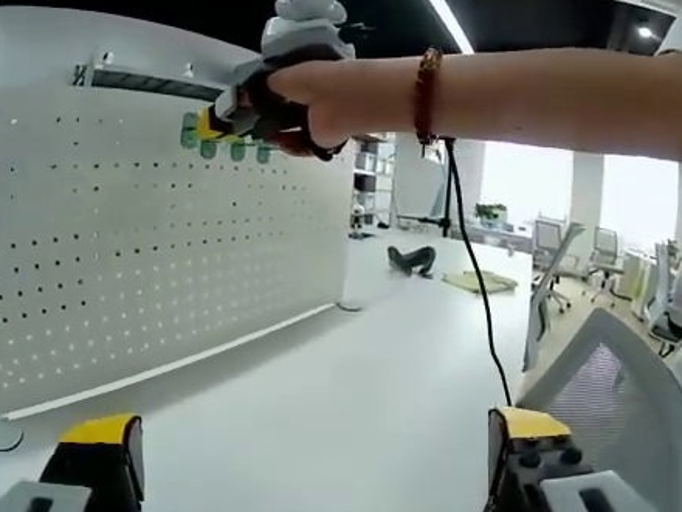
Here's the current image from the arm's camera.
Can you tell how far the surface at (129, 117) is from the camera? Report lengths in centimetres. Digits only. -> 29.3
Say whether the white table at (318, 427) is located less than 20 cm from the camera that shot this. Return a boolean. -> False
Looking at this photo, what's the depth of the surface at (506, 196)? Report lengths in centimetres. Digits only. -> 511.7
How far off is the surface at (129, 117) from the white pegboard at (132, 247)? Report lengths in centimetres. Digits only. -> 15.6
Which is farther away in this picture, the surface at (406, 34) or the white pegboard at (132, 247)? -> surface at (406, 34)
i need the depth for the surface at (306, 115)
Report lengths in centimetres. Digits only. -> 25.7
